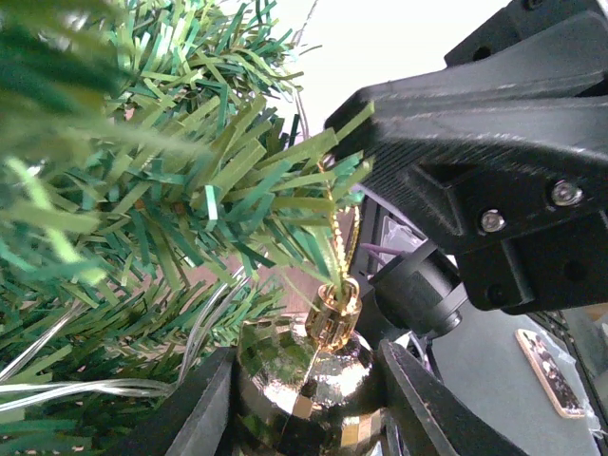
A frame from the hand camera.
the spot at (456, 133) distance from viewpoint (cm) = 7.2
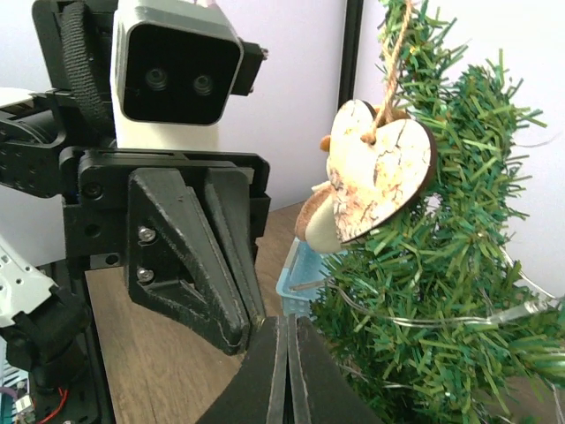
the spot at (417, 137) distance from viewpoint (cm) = 15.3
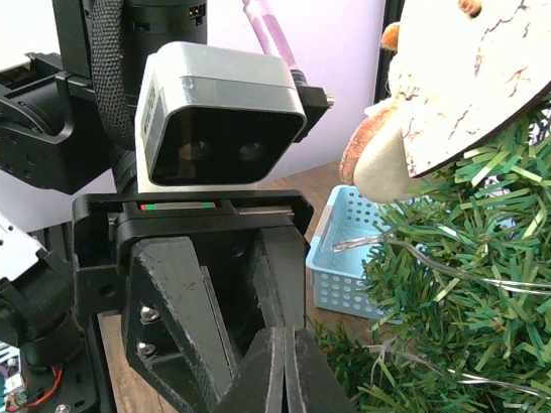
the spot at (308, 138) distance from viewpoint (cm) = 91.8
